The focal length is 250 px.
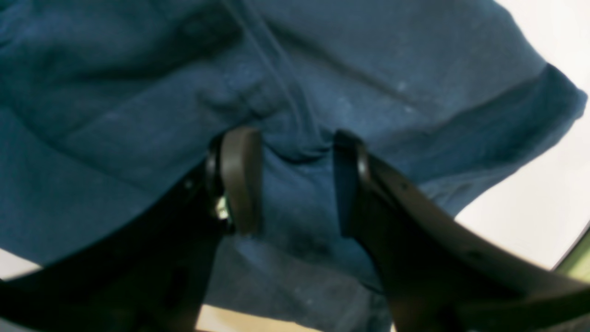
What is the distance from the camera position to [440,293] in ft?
0.195

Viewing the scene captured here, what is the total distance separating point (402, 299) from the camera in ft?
0.247

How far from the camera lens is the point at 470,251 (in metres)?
0.054

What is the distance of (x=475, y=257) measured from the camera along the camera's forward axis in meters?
0.052

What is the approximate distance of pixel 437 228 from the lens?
61mm

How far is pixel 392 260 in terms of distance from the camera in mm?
77

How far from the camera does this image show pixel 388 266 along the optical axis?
0.259 ft
